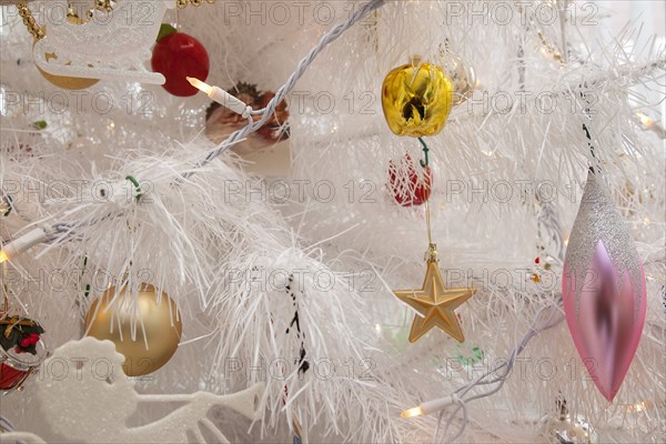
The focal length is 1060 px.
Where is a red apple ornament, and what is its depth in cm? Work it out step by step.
Pixel: (179, 60)
Endpoints: (165, 24), (192, 94)
Span in pixels = √((192 - 165)² + (94 - 24)²) = 75 px
True span ≈ 4.9 cm
Distance from the camera = focal length × true span / span in pixels = 1060 × 4.9 / 75 = 69.3 cm
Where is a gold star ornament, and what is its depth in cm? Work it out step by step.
Pixel: (435, 302)
Endpoints: (431, 244), (440, 328)
Span in pixels = √((440 - 431)² + (328 - 244)²) = 84 px
True span ≈ 5.3 cm
Distance from the camera = focal length × true span / span in pixels = 1060 × 5.3 / 84 = 66.9 cm
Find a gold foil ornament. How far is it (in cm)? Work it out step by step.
Pixel: (137, 326)
Endpoints: (94, 301), (175, 350)
Span in pixels = √((175 - 94)² + (350 - 301)²) = 95 px
True span ≈ 5.5 cm
Distance from the camera = focal length × true span / span in pixels = 1060 × 5.5 / 95 = 61.4 cm
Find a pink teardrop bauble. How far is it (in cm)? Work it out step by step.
Pixel: (604, 289)
Endpoints: (591, 171), (611, 400)
Span in pixels = √((611 - 591)² + (400 - 171)²) = 230 px
True span ≈ 13.7 cm
Distance from the camera = focal length × true span / span in pixels = 1060 × 13.7 / 230 = 63.1 cm
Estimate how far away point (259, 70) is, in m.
0.768
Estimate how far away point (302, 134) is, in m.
0.758
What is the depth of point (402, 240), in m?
0.752
